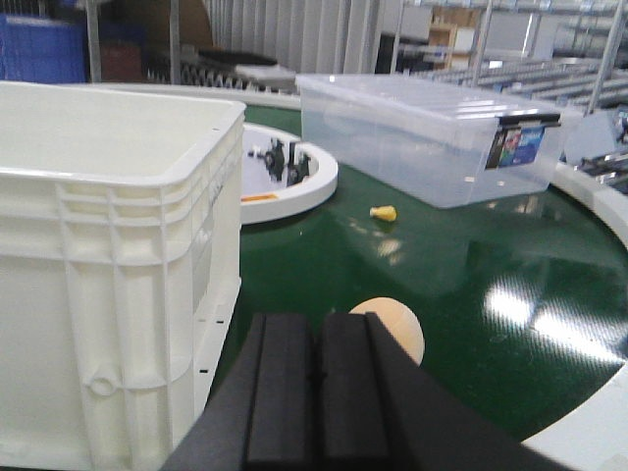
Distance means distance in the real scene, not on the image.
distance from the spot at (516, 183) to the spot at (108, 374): 0.894 m
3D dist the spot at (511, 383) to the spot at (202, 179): 0.356 m
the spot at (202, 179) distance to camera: 0.338 m
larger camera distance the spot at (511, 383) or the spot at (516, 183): The spot at (516, 183)
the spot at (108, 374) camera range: 0.314 m
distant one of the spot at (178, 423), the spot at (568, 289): The spot at (568, 289)
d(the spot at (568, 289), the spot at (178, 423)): 0.538 m
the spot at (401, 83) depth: 1.281 m
